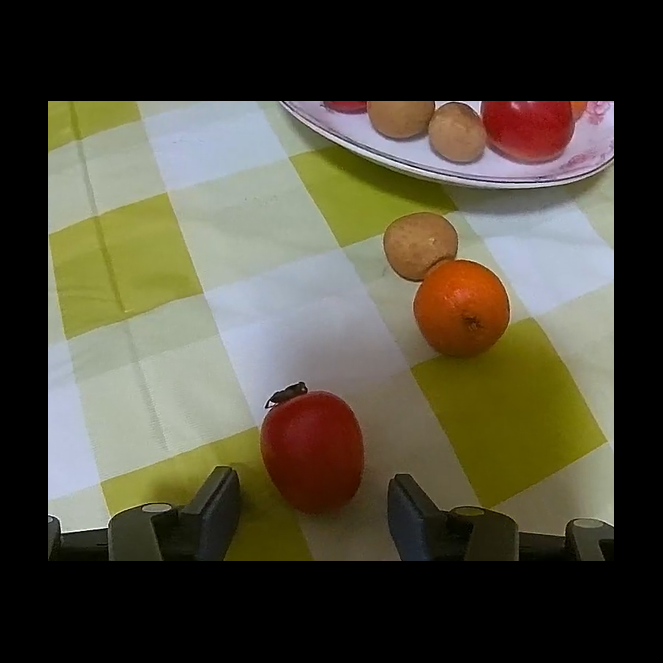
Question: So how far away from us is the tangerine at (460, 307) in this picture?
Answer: 0.176 meters

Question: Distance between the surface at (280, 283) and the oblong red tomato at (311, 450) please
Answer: 0.084 meters

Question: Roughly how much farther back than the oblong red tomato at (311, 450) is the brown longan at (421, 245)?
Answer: 0.055 meters

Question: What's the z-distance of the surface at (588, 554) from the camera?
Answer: 0.078 meters

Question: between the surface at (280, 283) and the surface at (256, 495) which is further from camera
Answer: the surface at (280, 283)

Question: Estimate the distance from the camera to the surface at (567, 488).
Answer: 0.171 meters

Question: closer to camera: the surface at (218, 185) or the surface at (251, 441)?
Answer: the surface at (251, 441)

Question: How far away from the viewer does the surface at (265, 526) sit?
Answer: 0.161 meters

